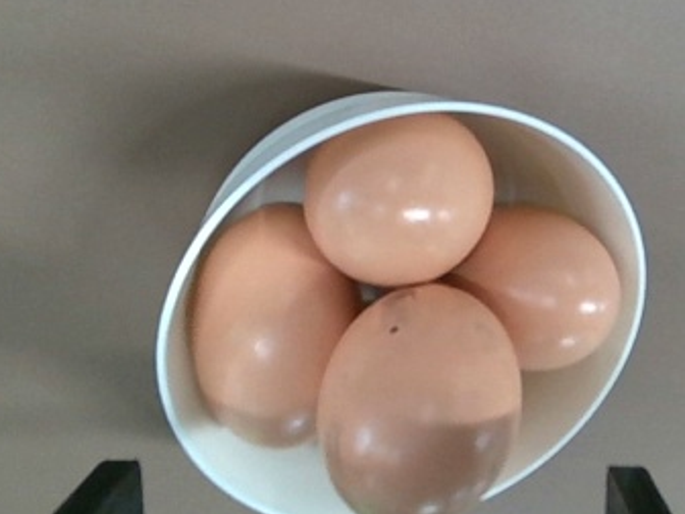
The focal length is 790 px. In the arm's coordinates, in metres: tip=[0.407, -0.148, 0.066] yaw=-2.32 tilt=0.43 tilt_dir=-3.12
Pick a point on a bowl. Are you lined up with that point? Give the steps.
Bowl: pixel (543, 166)
Where the gripper would land: (381, 482)
Error right in the image ≈ 0.055 m
Error up in the image ≈ 0.047 m
Image right, in the arm's axes = (cos(yaw), sin(yaw)) = (cos(-2.32), sin(-2.32)) = (-0.681, -0.732)
Image up, in the arm's axes = (-sin(yaw), cos(yaw)) = (0.732, -0.681)
Move = error right · image right + error up · image up = 0.055 · (-0.681, -0.732) + 0.047 · (0.732, -0.681) = (-0.003, -0.072) m
Goal = tip + move = (0.407, -0.148) + (-0.003, -0.072) = (0.404, -0.220) m
Length of the move = √((-0.003)² + (-0.072)²) = 0.072 m
Lined up (within 0.02 m)? 0.072 ≥ 0.02, so no
